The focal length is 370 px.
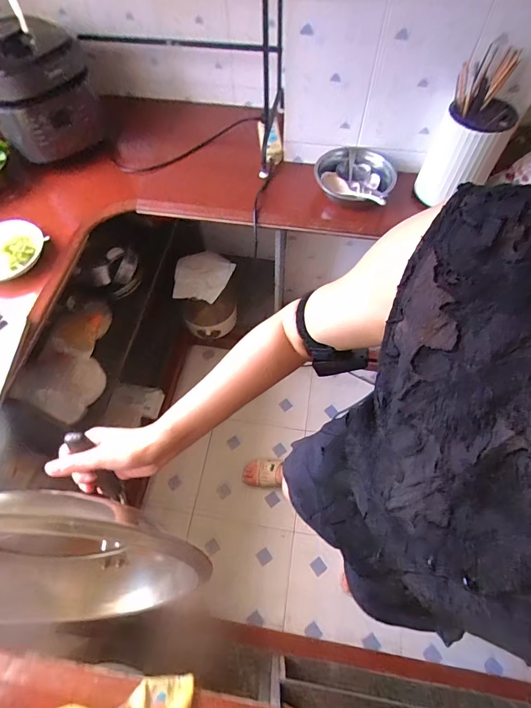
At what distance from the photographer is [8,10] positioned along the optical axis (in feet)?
3.376

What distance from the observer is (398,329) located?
0.831 feet

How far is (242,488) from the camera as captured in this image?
1392mm

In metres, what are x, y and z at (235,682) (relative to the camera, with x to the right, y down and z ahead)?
(-0.081, 0.889, 1.008)

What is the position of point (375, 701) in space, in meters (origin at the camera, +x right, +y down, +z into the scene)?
(0.245, 0.775, 0.831)

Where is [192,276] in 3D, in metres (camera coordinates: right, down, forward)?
(-0.258, -0.275, 1.319)

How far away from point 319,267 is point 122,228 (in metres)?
0.730

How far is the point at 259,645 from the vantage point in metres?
1.080

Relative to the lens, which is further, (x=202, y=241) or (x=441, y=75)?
(x=202, y=241)

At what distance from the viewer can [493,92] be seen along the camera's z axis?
80.1 centimetres

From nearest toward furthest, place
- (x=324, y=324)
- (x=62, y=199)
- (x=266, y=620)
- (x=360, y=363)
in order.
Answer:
(x=324, y=324) → (x=360, y=363) → (x=62, y=199) → (x=266, y=620)

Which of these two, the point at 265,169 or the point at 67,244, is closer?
the point at 67,244

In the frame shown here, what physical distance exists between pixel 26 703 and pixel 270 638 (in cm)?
74.6

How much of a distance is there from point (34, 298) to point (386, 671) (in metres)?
1.341

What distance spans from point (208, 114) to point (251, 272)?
61.5 cm

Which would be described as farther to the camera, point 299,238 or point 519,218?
point 299,238

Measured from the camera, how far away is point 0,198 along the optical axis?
38.54 inches

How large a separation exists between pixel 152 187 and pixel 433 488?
116.9 cm

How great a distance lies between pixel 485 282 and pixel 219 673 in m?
1.249

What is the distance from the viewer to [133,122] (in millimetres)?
1246

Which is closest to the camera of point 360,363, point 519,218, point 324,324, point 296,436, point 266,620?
point 519,218

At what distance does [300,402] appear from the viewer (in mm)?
1505

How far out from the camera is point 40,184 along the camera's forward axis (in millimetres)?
1023
